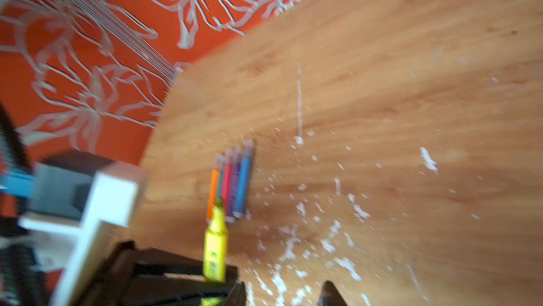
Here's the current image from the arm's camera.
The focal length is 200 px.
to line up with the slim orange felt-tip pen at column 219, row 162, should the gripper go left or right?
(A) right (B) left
(B) left
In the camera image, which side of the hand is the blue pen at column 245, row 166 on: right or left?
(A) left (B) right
(A) left
